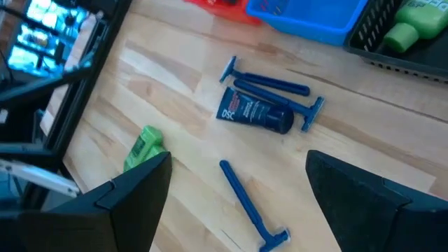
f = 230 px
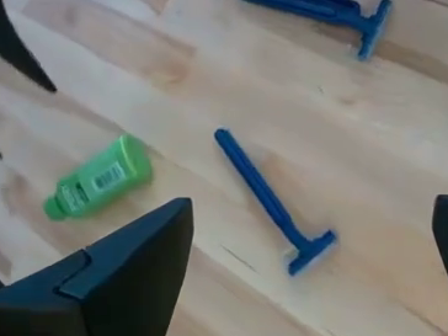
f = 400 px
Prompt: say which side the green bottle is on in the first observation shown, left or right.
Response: Right.

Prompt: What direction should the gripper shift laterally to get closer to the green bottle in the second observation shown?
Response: Left.

